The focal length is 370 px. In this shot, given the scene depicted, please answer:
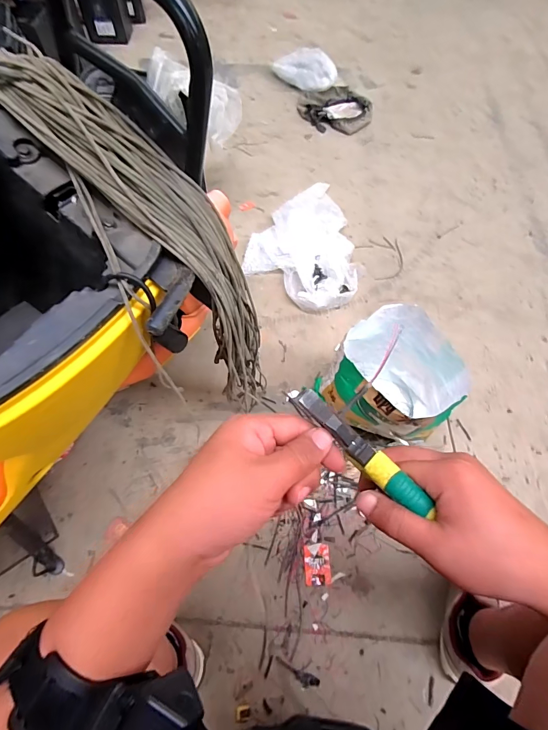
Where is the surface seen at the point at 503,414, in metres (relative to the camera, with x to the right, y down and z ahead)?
(0.555, 0.119, 0.902)

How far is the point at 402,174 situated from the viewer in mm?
1372

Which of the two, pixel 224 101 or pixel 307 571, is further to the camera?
pixel 224 101

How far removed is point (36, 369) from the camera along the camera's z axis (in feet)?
1.078

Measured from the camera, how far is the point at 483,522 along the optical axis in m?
0.229

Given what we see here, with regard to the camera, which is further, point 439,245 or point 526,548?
point 439,245

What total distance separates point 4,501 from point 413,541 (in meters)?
0.599

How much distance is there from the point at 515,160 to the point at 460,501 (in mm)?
1645

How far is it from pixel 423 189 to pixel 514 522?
1.383 metres

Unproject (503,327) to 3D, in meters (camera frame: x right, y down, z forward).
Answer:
(0.641, -0.104, 1.040)

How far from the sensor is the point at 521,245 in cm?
119.5

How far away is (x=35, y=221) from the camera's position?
412mm

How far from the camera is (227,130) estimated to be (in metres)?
1.001

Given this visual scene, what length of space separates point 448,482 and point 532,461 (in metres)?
0.780

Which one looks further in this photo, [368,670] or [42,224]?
[368,670]

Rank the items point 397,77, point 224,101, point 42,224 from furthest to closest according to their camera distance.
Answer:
point 397,77 > point 224,101 > point 42,224

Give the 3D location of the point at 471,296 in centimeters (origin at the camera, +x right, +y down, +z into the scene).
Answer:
(57.8, -20.2, 108.7)

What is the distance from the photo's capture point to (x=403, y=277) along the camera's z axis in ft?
3.610

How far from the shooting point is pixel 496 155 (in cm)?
141.7

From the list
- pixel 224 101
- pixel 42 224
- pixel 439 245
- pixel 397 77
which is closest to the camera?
pixel 42 224

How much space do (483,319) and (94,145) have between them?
1034 millimetres

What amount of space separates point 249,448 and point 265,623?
0.618m

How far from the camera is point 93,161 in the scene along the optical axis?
365mm
